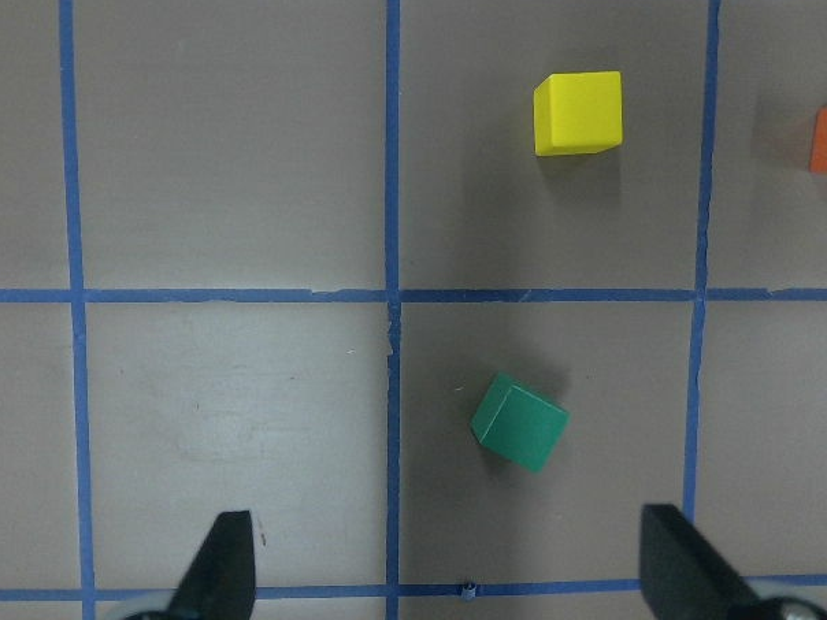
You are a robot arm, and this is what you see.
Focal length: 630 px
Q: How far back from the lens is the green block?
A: Approx. 17.8 inches.
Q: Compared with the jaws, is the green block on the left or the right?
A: Right.
